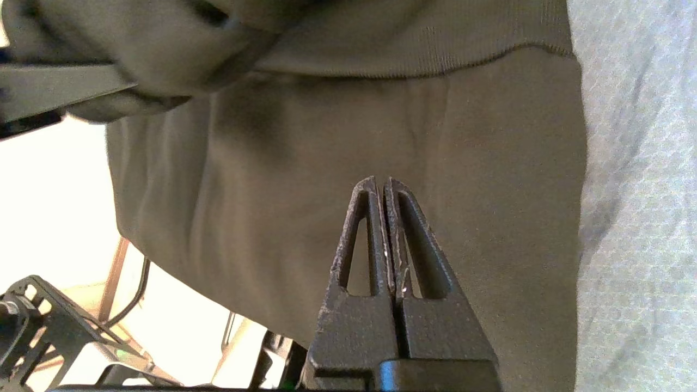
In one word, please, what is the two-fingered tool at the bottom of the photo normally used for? Grasping
The surface at (377, 83) vs the surface at (564, 178), which is nearer the lens? the surface at (564, 178)
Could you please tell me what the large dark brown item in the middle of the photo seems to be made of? It seems to be made of soft fabric.
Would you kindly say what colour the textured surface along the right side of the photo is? It is a pale, whitish grey.
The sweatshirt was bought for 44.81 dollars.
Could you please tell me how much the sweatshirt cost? 44.81 dollars
How much farther from the camera is the smooth cloth seen at (326, 136) than the surface at (544, 24)? 2.9 in
